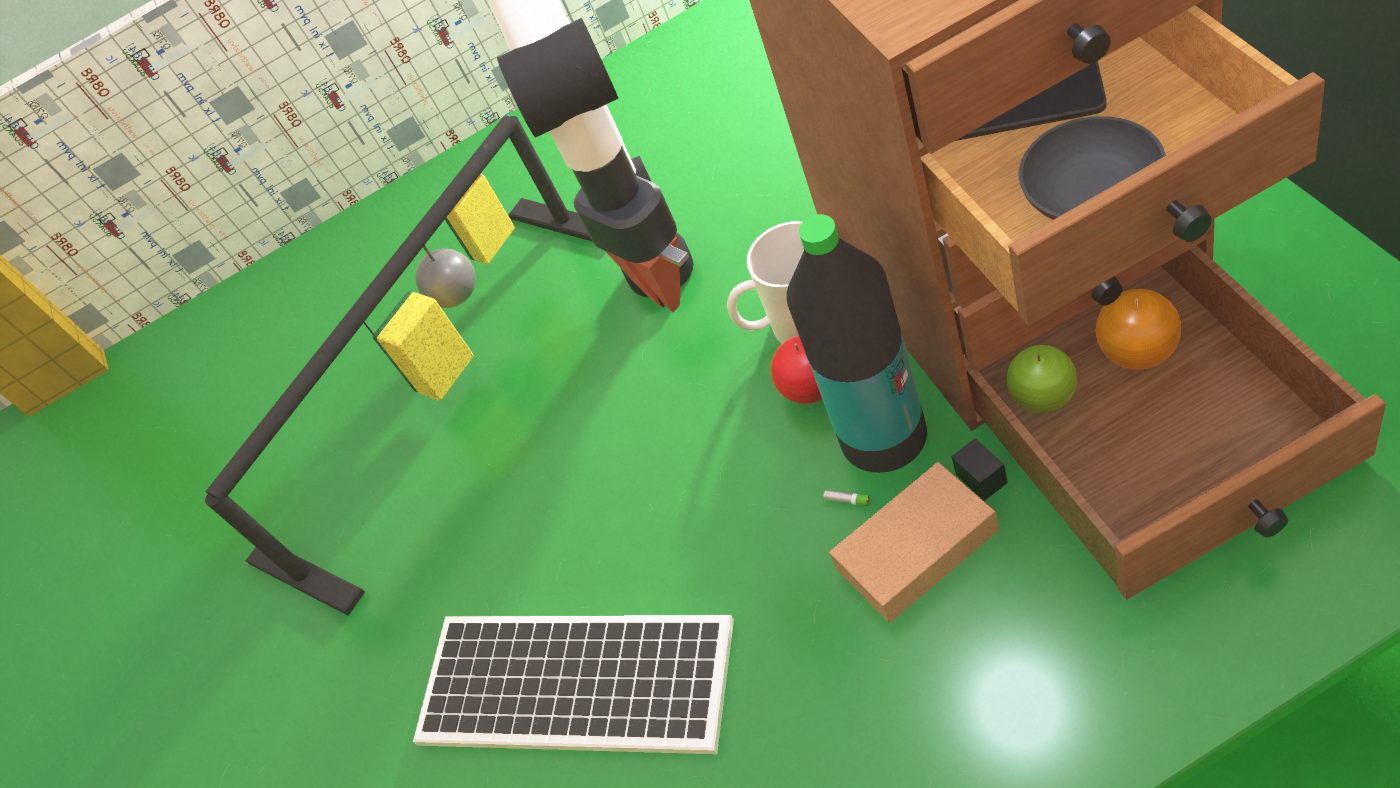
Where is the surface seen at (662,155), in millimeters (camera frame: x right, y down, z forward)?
(-47, -300, 1628)

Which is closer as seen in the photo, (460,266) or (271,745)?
(271,745)

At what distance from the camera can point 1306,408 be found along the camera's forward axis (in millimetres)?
1168

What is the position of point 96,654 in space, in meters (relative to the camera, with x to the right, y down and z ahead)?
(-0.664, 0.287, 1.426)

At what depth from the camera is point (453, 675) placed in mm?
1262

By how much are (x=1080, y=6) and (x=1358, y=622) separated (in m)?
0.551

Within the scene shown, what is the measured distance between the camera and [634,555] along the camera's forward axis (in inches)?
51.11

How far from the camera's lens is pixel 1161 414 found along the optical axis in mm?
1207

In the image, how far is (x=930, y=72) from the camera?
909 mm

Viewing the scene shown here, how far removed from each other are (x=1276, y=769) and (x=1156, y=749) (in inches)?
29.31

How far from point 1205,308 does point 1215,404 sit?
0.113 metres

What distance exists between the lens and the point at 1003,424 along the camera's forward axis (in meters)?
1.197

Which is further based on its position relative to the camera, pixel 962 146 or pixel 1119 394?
pixel 1119 394

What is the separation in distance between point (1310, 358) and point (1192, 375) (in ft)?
0.389

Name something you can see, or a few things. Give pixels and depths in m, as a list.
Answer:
- battery [846, 497]: 1.254 m

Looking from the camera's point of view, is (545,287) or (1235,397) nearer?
(1235,397)

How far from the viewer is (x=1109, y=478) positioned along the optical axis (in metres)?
1.185

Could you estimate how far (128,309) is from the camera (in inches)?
66.98
